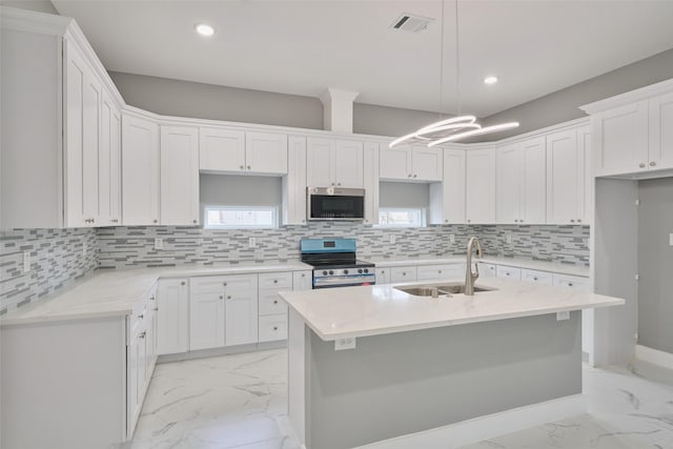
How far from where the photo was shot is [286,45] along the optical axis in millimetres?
3350

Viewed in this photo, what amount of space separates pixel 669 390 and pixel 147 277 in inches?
179

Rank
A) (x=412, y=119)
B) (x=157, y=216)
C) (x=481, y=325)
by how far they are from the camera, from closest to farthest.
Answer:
(x=481, y=325), (x=157, y=216), (x=412, y=119)

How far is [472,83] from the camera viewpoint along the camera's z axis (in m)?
4.26

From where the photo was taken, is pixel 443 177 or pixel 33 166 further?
pixel 443 177

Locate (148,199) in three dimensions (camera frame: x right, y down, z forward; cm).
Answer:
(-191, -26, 371)

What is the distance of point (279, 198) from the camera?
15.1ft

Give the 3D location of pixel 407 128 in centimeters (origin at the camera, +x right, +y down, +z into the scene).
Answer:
(102, -138, 525)

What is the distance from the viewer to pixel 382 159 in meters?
4.71

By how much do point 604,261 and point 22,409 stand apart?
4.60m

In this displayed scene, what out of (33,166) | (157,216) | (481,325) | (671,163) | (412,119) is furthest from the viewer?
(412,119)

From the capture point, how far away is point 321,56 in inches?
140

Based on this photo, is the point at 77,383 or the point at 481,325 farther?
the point at 481,325

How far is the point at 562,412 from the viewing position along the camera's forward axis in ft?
8.57

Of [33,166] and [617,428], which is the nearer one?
[33,166]

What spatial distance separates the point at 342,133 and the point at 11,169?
128 inches

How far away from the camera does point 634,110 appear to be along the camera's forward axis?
3201mm

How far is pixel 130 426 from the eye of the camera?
2174mm

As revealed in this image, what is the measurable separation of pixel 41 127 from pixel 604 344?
4.78m

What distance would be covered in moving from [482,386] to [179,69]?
408 centimetres

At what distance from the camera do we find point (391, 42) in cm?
331

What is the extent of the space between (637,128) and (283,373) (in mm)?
3845

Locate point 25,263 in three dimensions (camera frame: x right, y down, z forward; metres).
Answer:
(-1.89, 0.24, 2.21)
